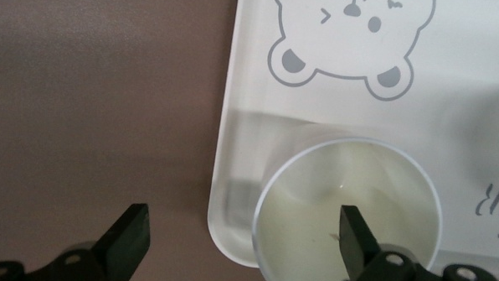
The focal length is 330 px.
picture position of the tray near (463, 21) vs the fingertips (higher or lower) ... higher
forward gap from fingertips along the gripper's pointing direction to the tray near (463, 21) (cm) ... 5.0
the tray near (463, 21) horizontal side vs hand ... right
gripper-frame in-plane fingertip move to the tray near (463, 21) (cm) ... right: 13.6; up: 10.8
